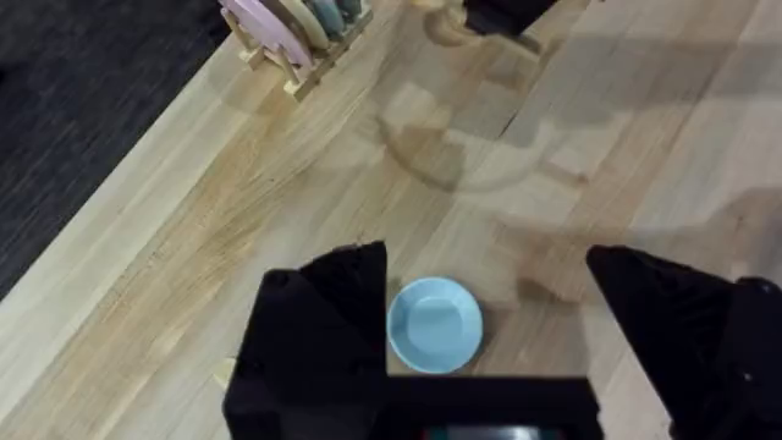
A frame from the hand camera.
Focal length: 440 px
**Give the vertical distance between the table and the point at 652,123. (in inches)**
About 0.0 inches

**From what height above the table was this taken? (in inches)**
About 15.4 inches

